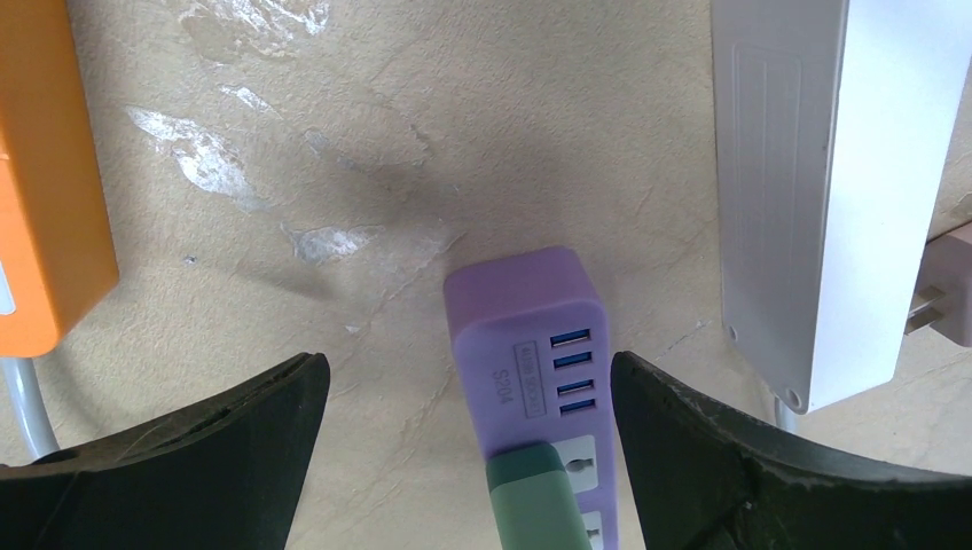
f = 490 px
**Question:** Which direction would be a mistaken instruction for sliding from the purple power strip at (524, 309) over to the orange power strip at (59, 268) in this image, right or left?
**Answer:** Right

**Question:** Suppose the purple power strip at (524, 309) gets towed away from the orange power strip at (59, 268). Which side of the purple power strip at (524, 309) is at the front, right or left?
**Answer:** Right

